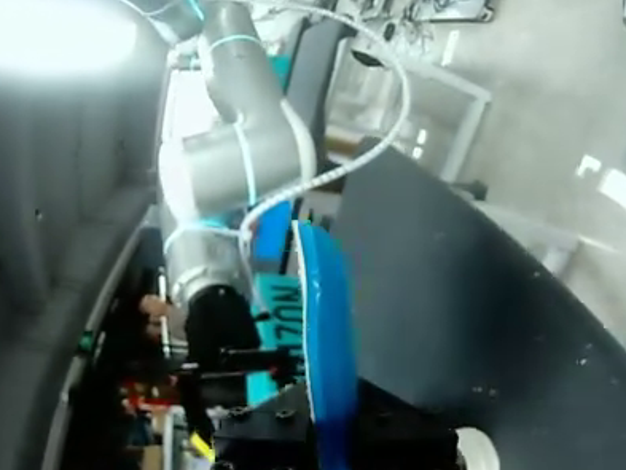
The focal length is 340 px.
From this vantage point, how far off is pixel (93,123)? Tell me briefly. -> Maybe 3.44 m.
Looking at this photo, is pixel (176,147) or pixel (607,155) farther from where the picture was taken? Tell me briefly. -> Pixel (607,155), I'd say.
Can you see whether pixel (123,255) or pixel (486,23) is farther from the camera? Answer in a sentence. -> Pixel (123,255) is further away.
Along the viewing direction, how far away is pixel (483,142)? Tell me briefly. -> Roughly 1.31 m.
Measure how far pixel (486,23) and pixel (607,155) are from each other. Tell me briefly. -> Around 0.98 m.
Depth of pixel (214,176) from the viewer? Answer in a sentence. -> That's 0.33 m.
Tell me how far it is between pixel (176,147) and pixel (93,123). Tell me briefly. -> Straight line: 4.30 m.
